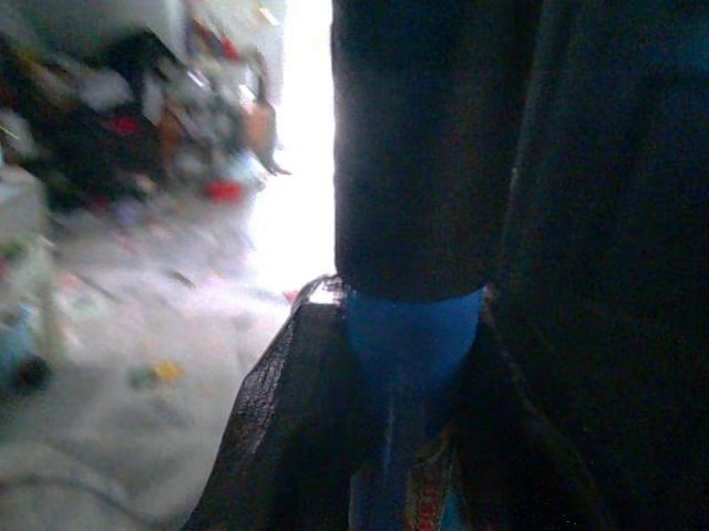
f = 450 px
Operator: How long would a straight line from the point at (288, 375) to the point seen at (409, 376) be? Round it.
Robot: 2cm.
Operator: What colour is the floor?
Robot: Pale grey or white
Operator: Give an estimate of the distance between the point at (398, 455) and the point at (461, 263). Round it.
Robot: 3cm.
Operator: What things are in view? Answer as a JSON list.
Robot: ["dark cylinder with a blue end", "dark panel", "pile of clutter", "pale floor", "bright opening", "small yellow object", "red object", "cable"]
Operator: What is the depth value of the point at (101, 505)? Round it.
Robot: 97cm.
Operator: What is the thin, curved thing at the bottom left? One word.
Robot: Cable
